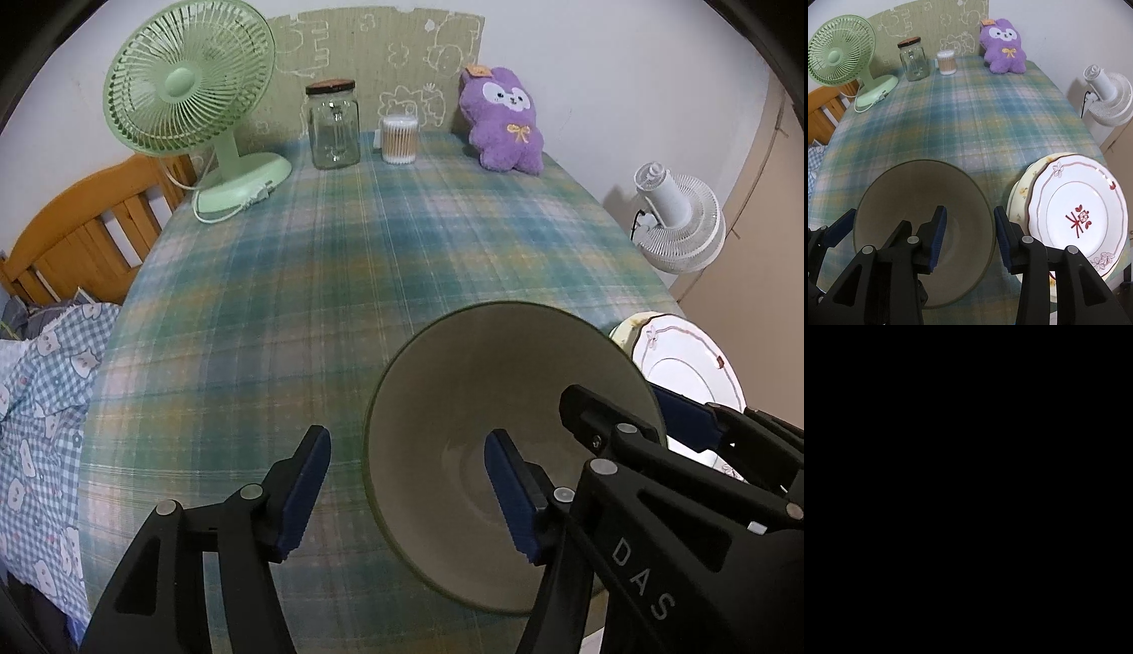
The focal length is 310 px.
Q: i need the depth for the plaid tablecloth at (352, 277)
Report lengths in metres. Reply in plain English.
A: Roughly 0.279 m.
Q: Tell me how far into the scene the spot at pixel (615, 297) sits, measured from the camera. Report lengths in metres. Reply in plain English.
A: Roughly 0.284 m.
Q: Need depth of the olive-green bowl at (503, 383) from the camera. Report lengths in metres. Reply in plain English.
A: Around 0.147 m.
